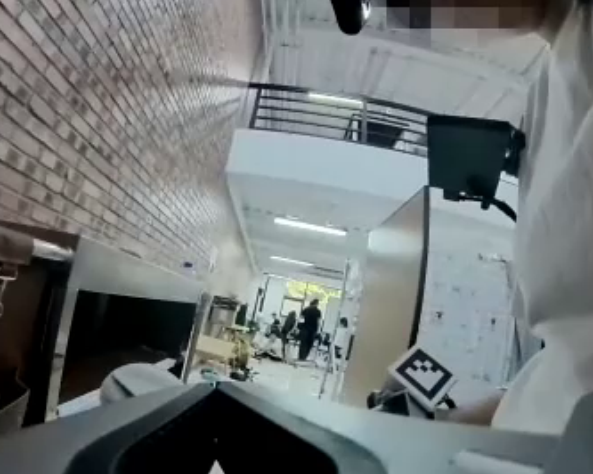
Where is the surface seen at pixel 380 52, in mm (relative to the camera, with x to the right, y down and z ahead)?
(1657, -3221, 4482)

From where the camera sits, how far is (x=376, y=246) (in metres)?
2.084

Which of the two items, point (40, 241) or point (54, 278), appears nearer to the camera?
point (40, 241)

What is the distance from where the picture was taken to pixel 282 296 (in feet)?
17.962

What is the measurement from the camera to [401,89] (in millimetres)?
5214

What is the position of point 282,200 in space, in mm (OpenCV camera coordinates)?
(-187, -507, 3775)

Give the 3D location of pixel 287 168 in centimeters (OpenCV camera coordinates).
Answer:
(-8.3, -78.1, 308.7)

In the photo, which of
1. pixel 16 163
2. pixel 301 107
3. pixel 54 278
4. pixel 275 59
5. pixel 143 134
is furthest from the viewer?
pixel 275 59

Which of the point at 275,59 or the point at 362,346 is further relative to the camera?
the point at 275,59

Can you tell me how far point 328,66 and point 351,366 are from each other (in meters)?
5.130

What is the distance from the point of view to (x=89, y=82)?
0.736m

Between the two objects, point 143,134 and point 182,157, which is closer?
point 143,134

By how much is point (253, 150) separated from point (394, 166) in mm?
1625

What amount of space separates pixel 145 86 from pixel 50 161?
715 millimetres

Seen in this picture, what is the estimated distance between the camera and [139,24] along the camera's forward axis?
94.1cm

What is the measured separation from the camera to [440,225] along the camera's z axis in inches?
111.47

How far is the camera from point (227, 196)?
3365 millimetres

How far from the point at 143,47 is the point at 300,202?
9.328 ft

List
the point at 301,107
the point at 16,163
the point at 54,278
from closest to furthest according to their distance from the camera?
the point at 54,278, the point at 16,163, the point at 301,107

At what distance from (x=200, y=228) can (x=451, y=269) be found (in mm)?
2213

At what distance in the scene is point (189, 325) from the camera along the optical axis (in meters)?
0.971

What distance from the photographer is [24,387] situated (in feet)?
0.593

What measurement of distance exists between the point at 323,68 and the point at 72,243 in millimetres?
5773
